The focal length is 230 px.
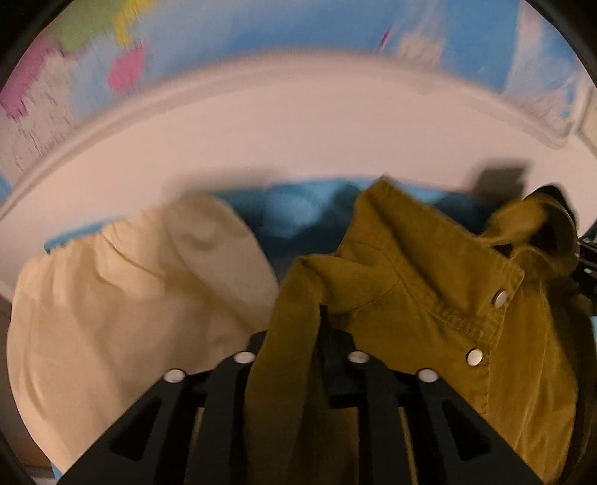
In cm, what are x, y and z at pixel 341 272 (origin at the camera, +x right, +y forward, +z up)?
(2.2, 12.0, -1.0)

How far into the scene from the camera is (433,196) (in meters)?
0.150

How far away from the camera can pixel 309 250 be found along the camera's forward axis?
0.169 m

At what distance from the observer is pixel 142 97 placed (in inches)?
2.80

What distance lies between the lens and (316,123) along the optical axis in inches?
4.20

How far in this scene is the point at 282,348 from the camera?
0.267ft

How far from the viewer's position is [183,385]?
0.202 feet

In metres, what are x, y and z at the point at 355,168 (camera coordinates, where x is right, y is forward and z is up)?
(0.036, 0.139, 0.056)

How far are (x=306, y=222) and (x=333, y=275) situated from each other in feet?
0.175

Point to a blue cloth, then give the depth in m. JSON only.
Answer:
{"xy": [291, 216], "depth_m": 0.156}

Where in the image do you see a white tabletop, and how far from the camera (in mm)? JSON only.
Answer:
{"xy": [298, 141], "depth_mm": 117}

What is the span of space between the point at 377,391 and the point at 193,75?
144 millimetres

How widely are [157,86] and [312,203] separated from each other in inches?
4.77

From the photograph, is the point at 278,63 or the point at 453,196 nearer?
the point at 278,63

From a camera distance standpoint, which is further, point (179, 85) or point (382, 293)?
point (382, 293)

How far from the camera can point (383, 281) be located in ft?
0.410

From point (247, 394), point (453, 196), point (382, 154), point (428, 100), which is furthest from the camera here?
point (453, 196)

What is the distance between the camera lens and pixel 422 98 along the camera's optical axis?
0.291ft

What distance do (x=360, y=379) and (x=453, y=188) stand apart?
171 mm
